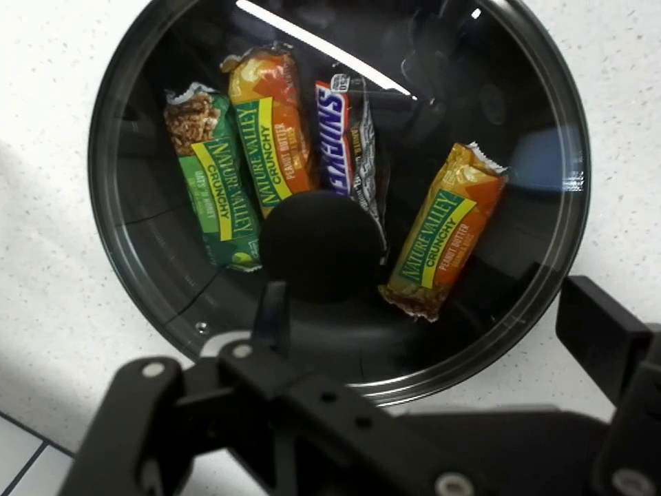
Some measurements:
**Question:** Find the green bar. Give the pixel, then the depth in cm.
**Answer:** [215, 187], 32.1 cm

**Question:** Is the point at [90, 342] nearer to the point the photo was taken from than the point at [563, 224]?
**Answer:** no

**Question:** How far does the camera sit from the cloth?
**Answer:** I don't see the cloth anywhere in the frame.

